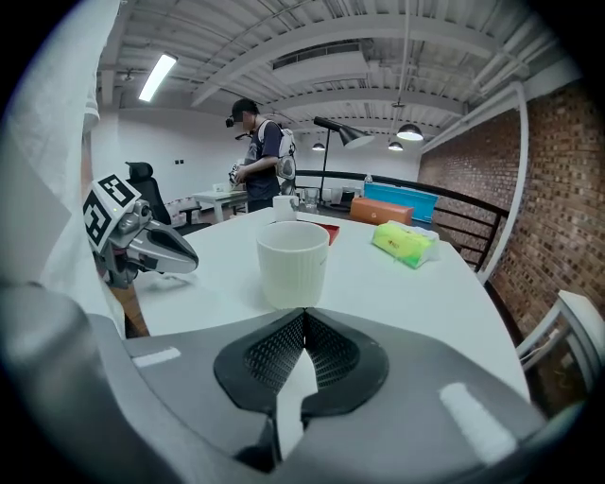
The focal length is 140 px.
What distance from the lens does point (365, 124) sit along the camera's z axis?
3.810m

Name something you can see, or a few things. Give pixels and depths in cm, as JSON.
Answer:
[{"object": "pale ribbed cup", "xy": [294, 265], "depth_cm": 14.1}, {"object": "person", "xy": [258, 156], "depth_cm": 93.7}, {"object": "green tissue pack", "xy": [405, 242], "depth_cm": 28.1}]

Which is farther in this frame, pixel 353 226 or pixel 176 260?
pixel 353 226

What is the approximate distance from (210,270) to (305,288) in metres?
0.201

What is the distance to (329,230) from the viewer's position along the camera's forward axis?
439 millimetres

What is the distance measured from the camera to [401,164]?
178.60 inches

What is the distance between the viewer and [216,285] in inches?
8.35

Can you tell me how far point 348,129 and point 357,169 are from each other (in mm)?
5489

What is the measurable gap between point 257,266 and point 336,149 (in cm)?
625.7

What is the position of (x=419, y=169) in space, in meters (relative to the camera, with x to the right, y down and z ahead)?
(4.459, -2.667, 4.352)

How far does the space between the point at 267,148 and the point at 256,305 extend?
0.997 metres

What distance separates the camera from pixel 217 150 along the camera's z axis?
3123mm

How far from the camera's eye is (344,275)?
0.821 ft

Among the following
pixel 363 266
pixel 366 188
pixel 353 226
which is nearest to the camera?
pixel 363 266

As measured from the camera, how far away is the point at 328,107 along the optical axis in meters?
3.303

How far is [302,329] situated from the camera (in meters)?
0.096

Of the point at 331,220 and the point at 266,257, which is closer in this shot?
the point at 266,257

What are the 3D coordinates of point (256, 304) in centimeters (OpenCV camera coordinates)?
(-6.8, 9.4, 18.5)
